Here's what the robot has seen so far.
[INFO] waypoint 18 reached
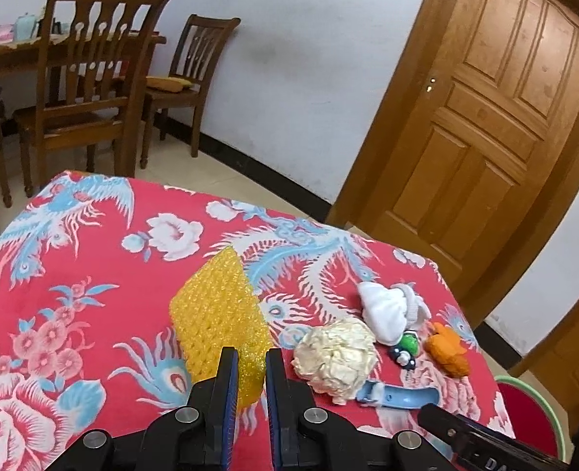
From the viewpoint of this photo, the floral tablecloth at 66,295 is 7.1 in away.
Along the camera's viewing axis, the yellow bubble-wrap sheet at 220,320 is 5.3 in out.
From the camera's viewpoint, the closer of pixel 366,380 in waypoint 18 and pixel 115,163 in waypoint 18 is pixel 366,380 in waypoint 18.
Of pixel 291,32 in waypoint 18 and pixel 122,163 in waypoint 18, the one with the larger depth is pixel 291,32 in waypoint 18.
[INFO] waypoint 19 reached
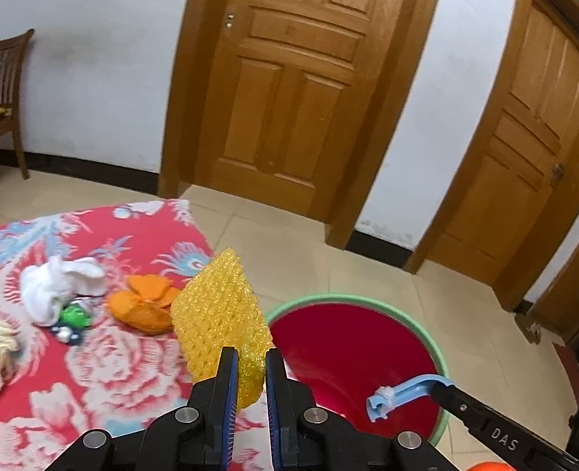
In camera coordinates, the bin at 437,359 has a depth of 12.5 in.
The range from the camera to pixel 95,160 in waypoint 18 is 55.3 in.
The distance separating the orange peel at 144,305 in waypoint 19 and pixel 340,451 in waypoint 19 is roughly 8.2 in.
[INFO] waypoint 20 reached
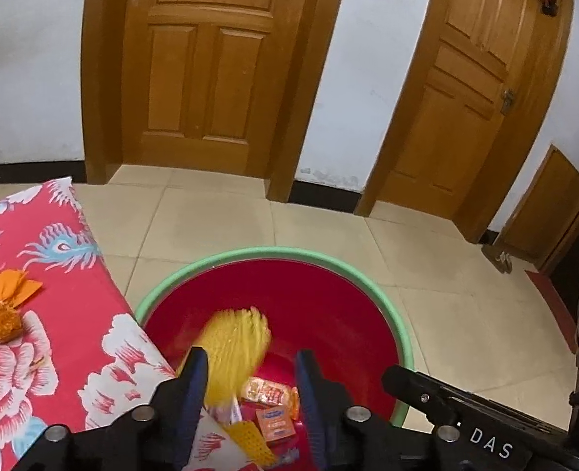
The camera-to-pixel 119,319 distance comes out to 7.0 in.
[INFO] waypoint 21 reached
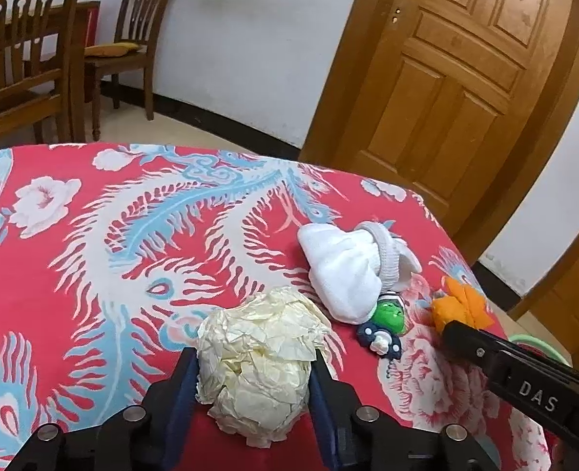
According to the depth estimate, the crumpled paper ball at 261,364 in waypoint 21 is 3.5 in from the camera.
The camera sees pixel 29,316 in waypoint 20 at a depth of 6.0 in.
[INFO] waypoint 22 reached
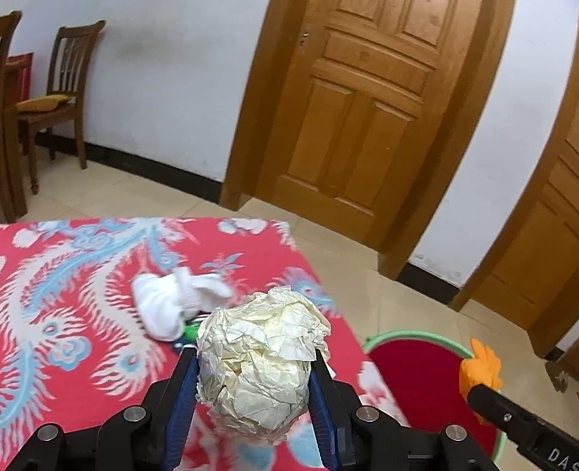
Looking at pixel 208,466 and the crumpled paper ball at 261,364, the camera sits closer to the crumpled paper ball at 261,364.
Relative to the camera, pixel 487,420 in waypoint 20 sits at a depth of 3.2 in.
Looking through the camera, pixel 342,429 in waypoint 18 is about 2.6 in away.
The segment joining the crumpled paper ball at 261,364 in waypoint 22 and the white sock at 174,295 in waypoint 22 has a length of 6.1 in.
